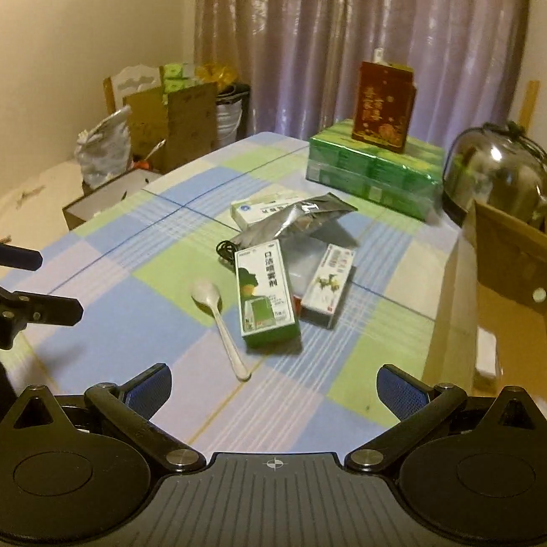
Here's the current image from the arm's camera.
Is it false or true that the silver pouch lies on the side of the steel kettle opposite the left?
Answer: False.
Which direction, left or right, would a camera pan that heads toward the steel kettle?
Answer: Right.
